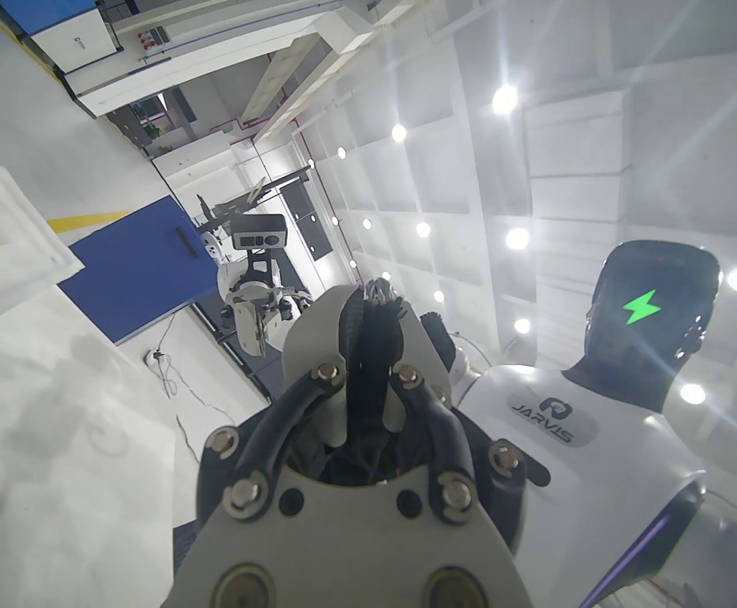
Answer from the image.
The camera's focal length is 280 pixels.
### From the camera, how far is pixel (115, 234)? Reply in plain English.
Close to 3.4 ft.

### Find the depth of pixel (365, 70). Reply in plain English.
It's 13.5 ft away.

### Depth estimate for pixel (618, 139), please. Reply in plain English.
7.3 ft, roughly.

